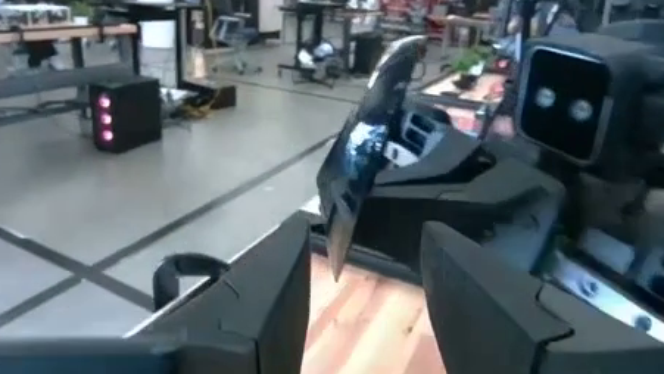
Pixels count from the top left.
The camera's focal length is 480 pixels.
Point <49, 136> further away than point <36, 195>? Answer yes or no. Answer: yes
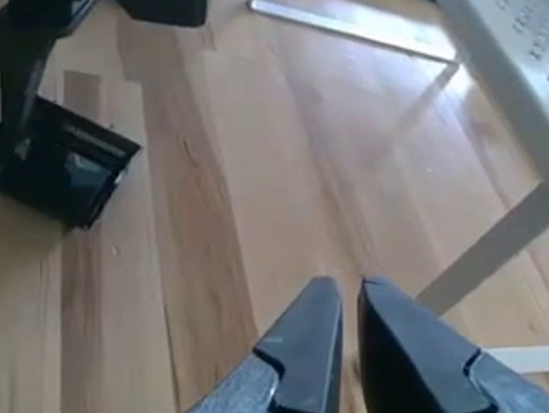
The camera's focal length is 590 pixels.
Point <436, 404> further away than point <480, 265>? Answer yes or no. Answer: no
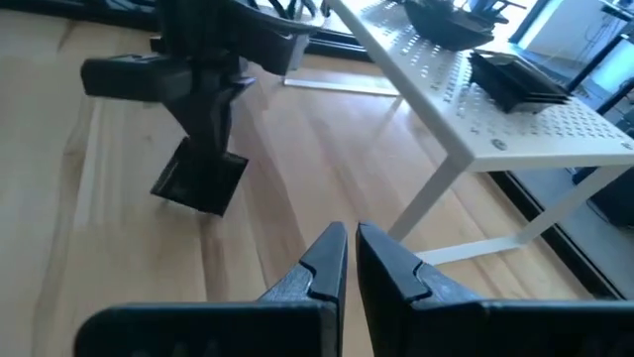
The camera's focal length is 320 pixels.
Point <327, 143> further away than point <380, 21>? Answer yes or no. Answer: yes
